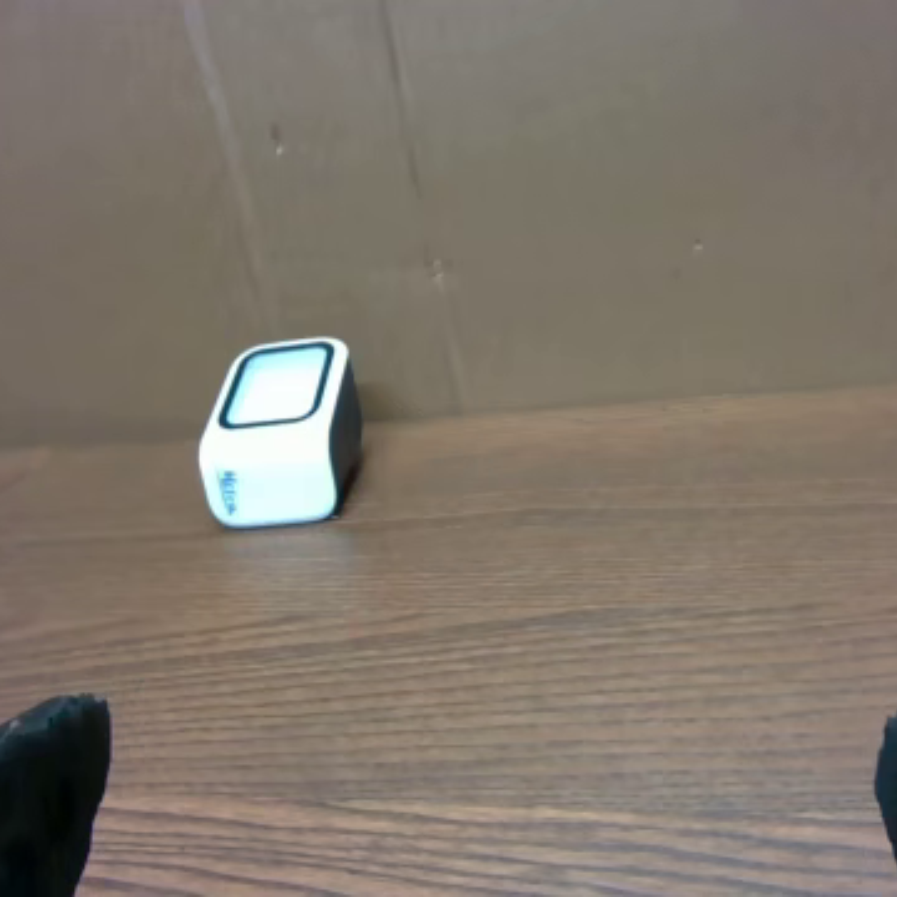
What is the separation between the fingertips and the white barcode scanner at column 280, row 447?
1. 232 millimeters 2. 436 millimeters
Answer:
2
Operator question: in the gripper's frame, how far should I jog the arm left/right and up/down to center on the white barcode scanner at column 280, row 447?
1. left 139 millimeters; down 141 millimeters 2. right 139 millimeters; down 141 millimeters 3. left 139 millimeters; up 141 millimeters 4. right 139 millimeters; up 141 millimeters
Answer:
1
